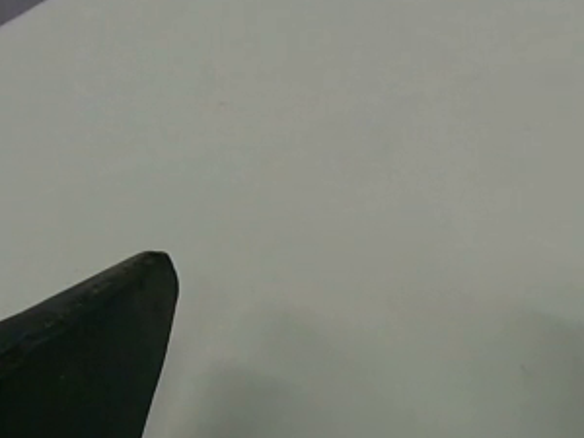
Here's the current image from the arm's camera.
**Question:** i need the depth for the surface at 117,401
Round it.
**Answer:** 13cm.

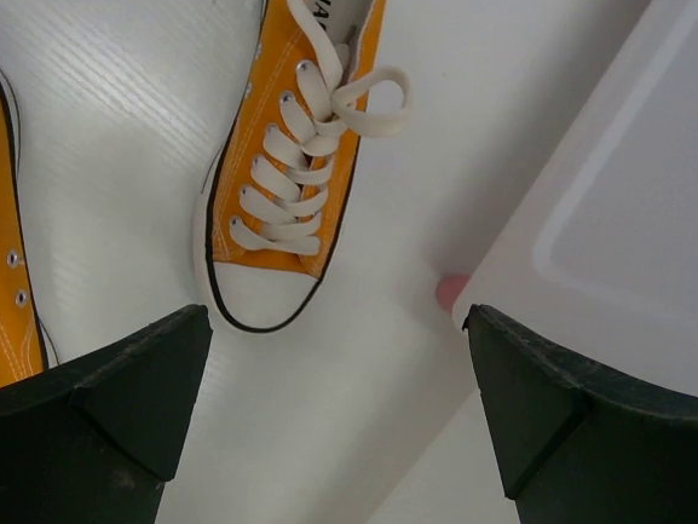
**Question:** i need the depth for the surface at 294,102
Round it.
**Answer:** 22cm.

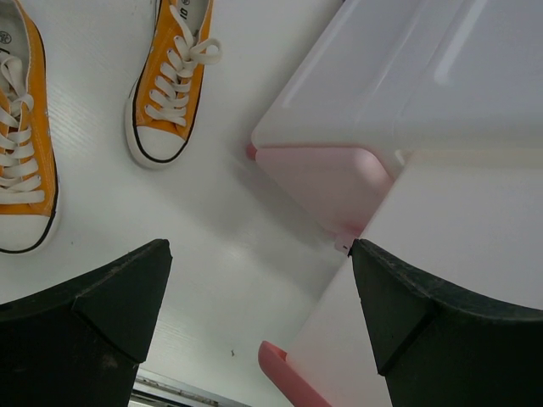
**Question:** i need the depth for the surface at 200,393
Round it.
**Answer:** 53cm.

